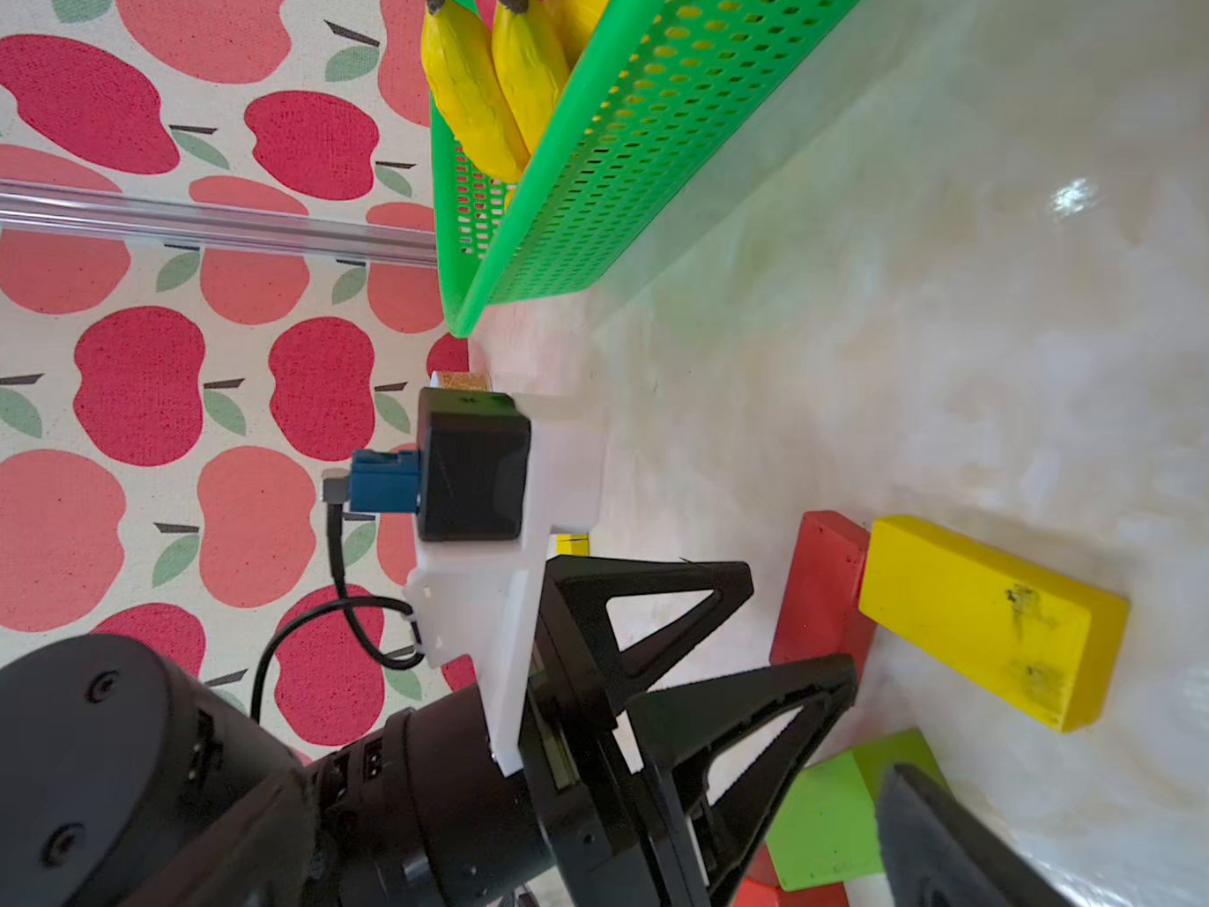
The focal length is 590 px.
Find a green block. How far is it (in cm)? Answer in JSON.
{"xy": [821, 838], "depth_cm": 18.9}
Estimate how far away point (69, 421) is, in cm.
71.3
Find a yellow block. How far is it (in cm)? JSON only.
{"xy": [1015, 625], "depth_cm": 14.7}
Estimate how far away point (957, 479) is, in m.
0.17
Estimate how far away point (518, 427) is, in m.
0.13
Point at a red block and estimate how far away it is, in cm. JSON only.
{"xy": [821, 621], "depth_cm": 20.6}
